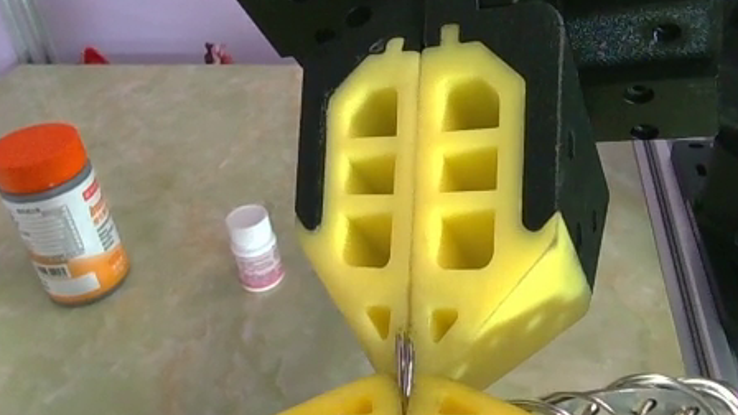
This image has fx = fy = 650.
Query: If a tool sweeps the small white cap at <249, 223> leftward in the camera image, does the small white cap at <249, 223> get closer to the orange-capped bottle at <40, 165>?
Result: Yes.
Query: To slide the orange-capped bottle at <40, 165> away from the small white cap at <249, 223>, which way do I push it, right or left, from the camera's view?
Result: Left.
